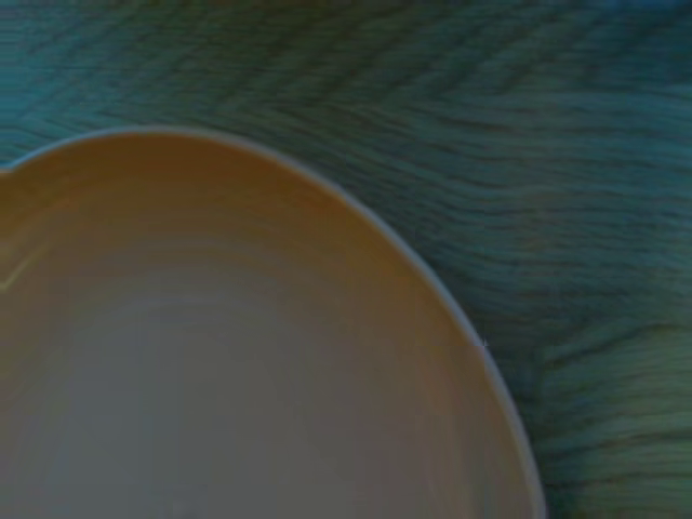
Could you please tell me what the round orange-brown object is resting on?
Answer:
The round orange-brown object is resting on a surface with a wood-grain pattern.
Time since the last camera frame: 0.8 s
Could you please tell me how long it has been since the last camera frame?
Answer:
It has been 0.8 seconds since the last camera frame.
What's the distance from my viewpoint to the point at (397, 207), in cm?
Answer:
16.4cm
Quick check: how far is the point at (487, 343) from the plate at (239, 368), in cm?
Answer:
6.7cm
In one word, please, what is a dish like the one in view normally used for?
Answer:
Food
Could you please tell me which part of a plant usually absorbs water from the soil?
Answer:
The roots
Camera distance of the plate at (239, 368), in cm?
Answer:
17.7cm
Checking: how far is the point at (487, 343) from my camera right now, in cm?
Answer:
15.6cm
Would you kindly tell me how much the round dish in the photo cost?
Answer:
I'm sorry, but I can't tell the price of the dish from the photo.
